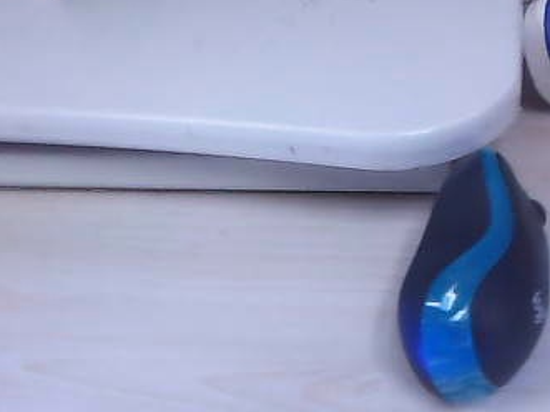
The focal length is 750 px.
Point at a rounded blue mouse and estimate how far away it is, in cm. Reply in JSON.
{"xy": [476, 281], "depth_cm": 23.2}
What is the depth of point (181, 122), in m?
0.319
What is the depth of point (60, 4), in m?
0.421
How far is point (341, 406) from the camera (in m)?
0.271
